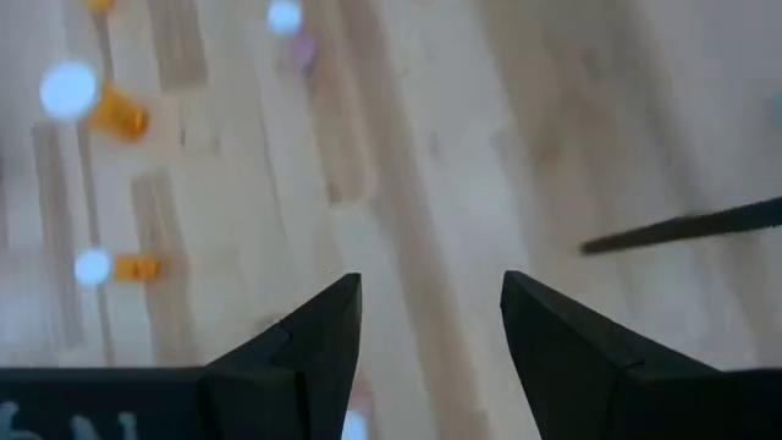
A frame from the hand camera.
Tell the distance of the fingers tips to the white cap at (69, 83). I need it in centimeters.
35.4cm

